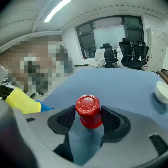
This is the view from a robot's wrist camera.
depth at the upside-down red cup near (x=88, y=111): 8.0 cm
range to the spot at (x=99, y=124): 9.8 cm
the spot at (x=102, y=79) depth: 26.7 cm
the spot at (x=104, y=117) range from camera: 7.4 cm
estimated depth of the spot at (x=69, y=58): 334.9 cm
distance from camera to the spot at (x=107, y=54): 177.0 cm
